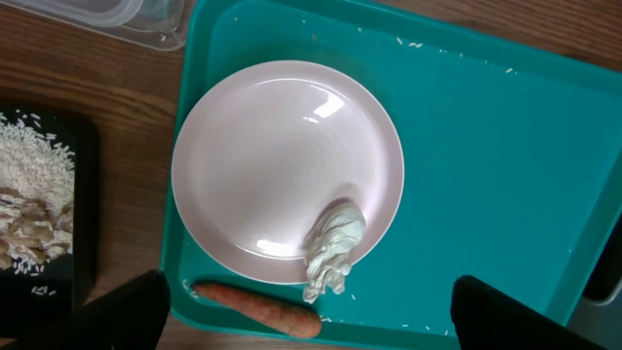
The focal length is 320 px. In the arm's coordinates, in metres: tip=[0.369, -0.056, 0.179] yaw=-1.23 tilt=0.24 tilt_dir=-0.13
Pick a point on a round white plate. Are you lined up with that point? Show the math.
Round white plate: at (288, 149)
Spot straight below the gripper: (288, 164)
Error right in the picture ≈ 0.001 m
Error up in the picture ≈ 0.014 m
Picture right, in the arm's axes = (cos(yaw), sin(yaw)) = (cos(-1.23), sin(-1.23)) = (0.334, -0.942)
Picture up, in the arm's axes = (-sin(yaw), cos(yaw)) = (0.942, 0.334)
Move = error right * picture right + error up * picture up = 0.001 * (0.334, -0.942) + 0.014 * (0.942, 0.334) = (0.014, 0.004) m
Target = tip + move = (0.369, -0.056) + (0.014, 0.004) = (0.383, -0.052) m
Length of the move = sqrt(0.014^2 + 0.004^2) = 0.015 m
Lined up (within 0.02 m)? 0.015 < 0.02, so yes
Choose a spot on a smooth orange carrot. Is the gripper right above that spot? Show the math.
Smooth orange carrot: at (294, 320)
Spot straight below the gripper: (288, 164)
Error right in the picture ≈ 0.004 m
Error up in the picture ≈ -0.142 m
Picture right, in the arm's axes = (cos(yaw), sin(yaw)) = (cos(-1.23), sin(-1.23)) = (0.334, -0.942)
Picture up, in the arm's axes = (-sin(yaw), cos(yaw)) = (0.942, 0.334)
Move = error right * picture right + error up * picture up = 0.004 * (0.334, -0.942) + (-0.142) * (0.942, 0.334) = (-0.132, -0.051) m
Target = tip + move = (0.369, -0.056) + (-0.132, -0.051) = (0.237, -0.107) m
Length of the move = sqrt((-0.132)^2 + (-0.051)^2) = 0.142 m
Lined up (within 0.02 m)? 0.142 >= 0.02, so no
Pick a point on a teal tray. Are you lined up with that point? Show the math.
Teal tray: at (503, 111)
Spot straight below the gripper: (288, 164)
Error right in the picture ≈ 0.191 m
Error up in the picture ≈ 0.045 m
Picture right, in the arm's axes = (cos(yaw), sin(yaw)) = (cos(-1.23), sin(-1.23)) = (0.334, -0.942)
Picture up, in the arm's axes = (-sin(yaw), cos(yaw)) = (0.942, 0.334)
Move = error right * picture right + error up * picture up = 0.191 * (0.334, -0.942) + 0.045 * (0.942, 0.334) = (0.106, -0.165) m
Target = tip + move = (0.369, -0.056) + (0.106, -0.165) = (0.475, -0.221) m
Length of the move = sqrt(0.106^2 + (-0.165)^2) = 0.196 m
Lined up (within 0.02 m)? 0.196 >= 0.02, so no
